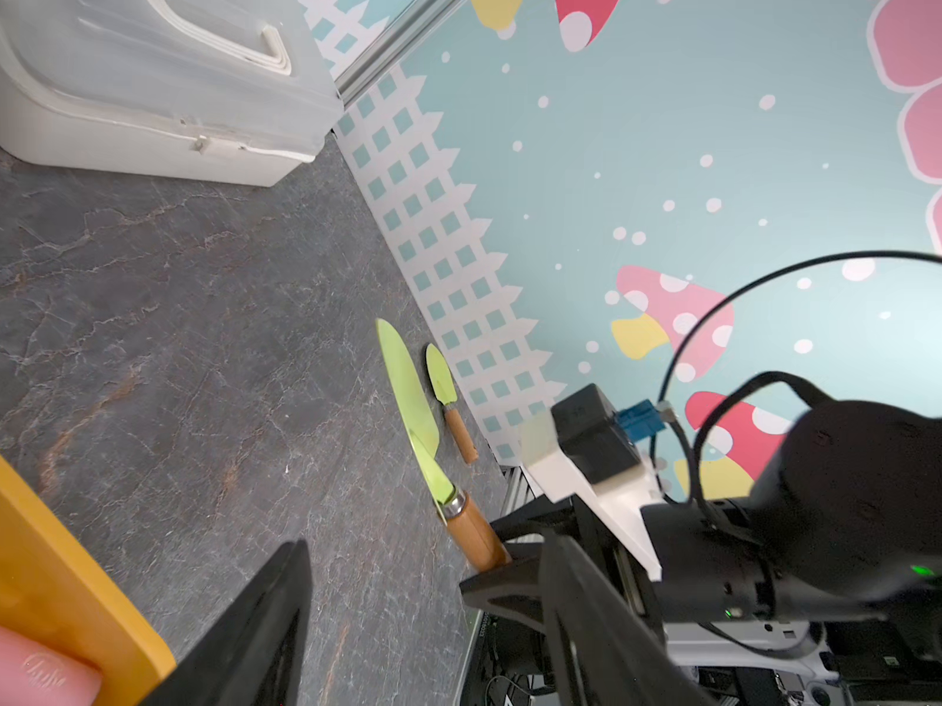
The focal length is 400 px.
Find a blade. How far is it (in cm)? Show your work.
Pixel: (435, 363)
Edge pixels: (430, 345), (449, 403)
Size in pixels = sqrt((449 - 430)**2 + (403 - 345)**2) = 61 px
Physical size ~ 9.6 cm
Depth = focal length * physical size / size in pixels = 400 * 9.6 / 61 = 63.0 cm
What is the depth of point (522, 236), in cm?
65.8
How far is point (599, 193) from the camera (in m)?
0.59
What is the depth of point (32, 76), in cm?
23.4
